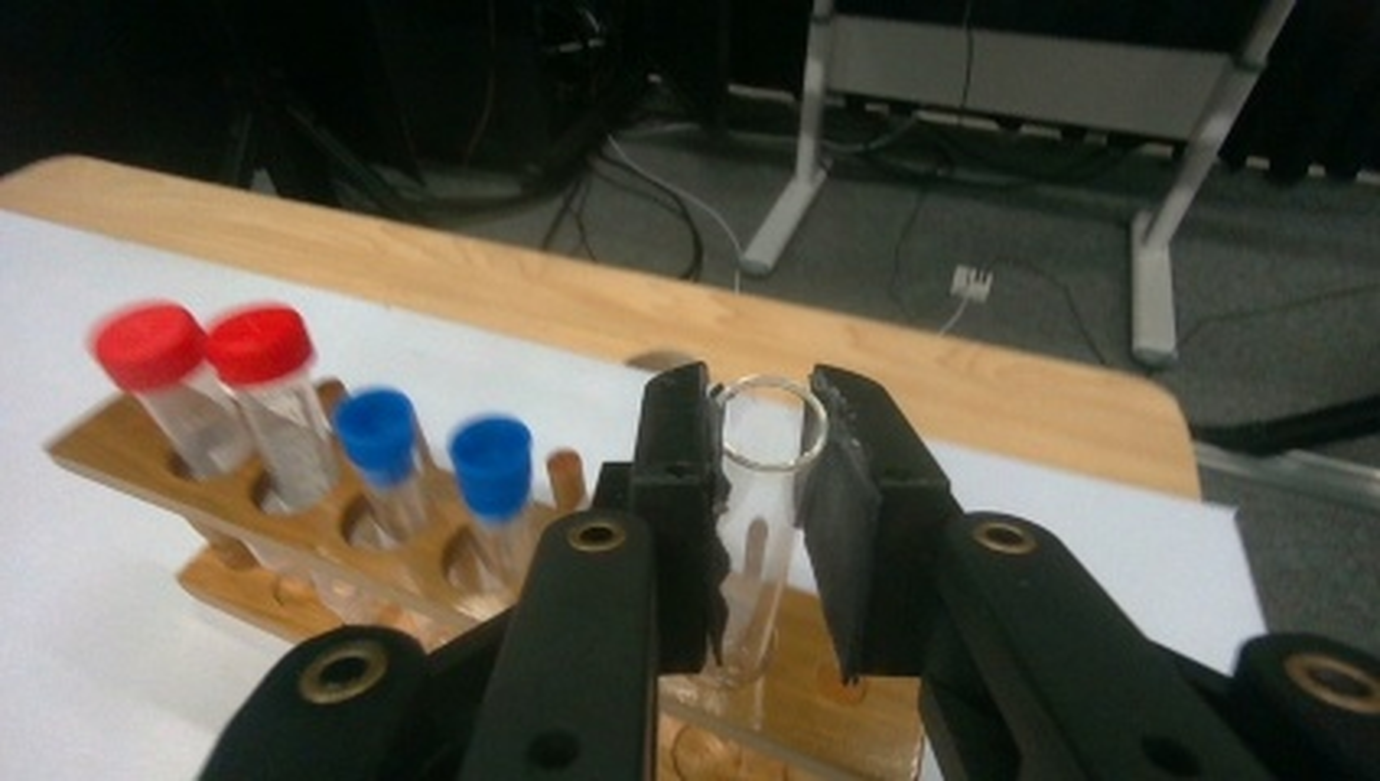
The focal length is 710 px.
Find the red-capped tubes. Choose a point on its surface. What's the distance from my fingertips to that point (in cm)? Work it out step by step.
Where the fingertips would meet: pixel (745, 430), depth ~ 11.2 cm
Red-capped tubes: pixel (157, 353), depth ~ 15.7 cm
Forward = object depth - fingertip depth = 15.7 - 11.2 = 4.5 cm
Right of the fingertips ~ -12.7 cm
Down from the fingertips ~ -1.5 cm
Straight-line distance = sqrt(forward**2 + right**2 + down**2) = sqrt(4.5**2 + (-12.7)**2 + (-1.5)**2) = 13.6 cm
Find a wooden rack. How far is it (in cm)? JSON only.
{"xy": [245, 489], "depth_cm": 18.5}
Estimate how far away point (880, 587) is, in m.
0.077
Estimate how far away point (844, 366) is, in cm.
37.1
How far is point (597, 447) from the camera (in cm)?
30.5
